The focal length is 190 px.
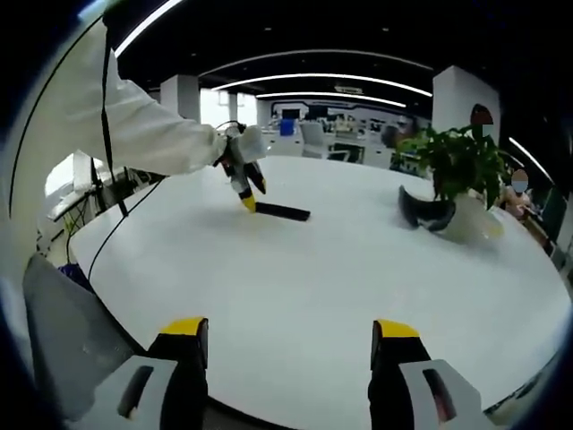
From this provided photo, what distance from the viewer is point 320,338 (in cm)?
19.5

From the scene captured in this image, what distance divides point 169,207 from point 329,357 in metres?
0.58

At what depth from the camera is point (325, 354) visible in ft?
0.58

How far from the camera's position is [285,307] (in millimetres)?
235

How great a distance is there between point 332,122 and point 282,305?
4648 millimetres

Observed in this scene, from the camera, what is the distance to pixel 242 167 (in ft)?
1.28

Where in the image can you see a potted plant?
(457,166)

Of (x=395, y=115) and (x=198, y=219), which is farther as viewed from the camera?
(x=395, y=115)

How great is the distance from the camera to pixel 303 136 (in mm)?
2066

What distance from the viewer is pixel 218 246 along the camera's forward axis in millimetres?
345

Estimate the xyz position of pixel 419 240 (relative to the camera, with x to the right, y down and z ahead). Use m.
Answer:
(0.304, 0.023, 0.361)

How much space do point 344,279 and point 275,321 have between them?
125 millimetres

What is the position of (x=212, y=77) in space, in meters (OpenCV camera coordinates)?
(-1.755, -3.565, 3.041)

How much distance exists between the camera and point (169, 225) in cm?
41.4

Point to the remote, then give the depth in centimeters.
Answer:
(281, 211), 44.8 centimeters

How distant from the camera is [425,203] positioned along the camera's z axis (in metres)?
0.41

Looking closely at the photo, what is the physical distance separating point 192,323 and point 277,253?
24.6 centimetres

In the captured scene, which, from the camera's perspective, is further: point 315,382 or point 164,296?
point 164,296

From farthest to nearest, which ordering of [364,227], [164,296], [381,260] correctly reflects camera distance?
1. [364,227]
2. [381,260]
3. [164,296]
